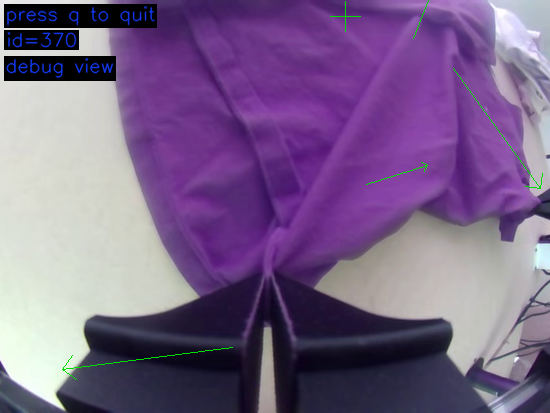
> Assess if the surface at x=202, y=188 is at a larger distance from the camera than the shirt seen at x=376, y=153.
no
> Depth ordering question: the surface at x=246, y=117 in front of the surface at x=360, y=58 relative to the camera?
yes
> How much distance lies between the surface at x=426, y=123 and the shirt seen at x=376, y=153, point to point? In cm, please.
6.8cm
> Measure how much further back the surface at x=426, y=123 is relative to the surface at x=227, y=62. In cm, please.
3.7cm
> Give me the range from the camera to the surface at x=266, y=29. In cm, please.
15.5cm
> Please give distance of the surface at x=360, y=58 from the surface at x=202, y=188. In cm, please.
15.3cm
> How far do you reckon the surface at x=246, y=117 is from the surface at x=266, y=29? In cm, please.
7.3cm
